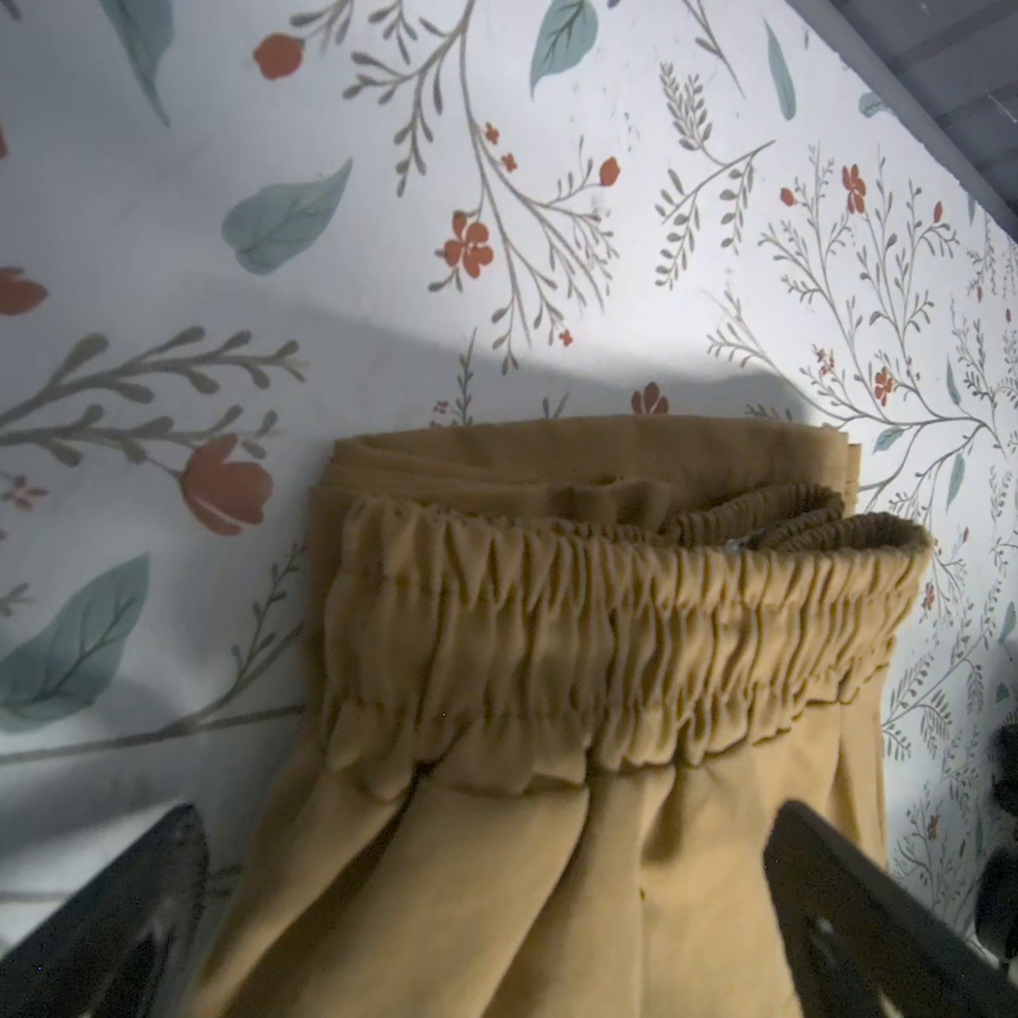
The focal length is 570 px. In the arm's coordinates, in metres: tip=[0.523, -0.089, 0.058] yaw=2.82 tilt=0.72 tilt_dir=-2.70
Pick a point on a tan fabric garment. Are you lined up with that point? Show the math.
Tan fabric garment: pixel (595, 684)
Spot straight below the gripper: (457, 820)
Offset right in the picture ≈ 0.028 m
Offset up in the picture ≈ 0.019 m
Picture right, in the arm's axes = (cos(yaw), sin(yaw)) = (cos(2.82), sin(2.82)) = (-0.949, 0.316)
Picture up, in the arm's axes = (-sin(yaw), cos(yaw)) = (-0.316, -0.949)
Move = offset right * picture right + offset up * picture up = 0.028 * (-0.949, 0.316) + 0.019 * (-0.316, -0.949) = (-0.033, -0.009) m
Goal = tip + move = (0.523, -0.089) + (-0.033, -0.009) = (0.490, -0.098) m
Length of the move = sqrt((-0.033)^2 + (-0.009)^2) = 0.034 m
Lined up (within 0.02 m)? 0.034 >= 0.02, so no
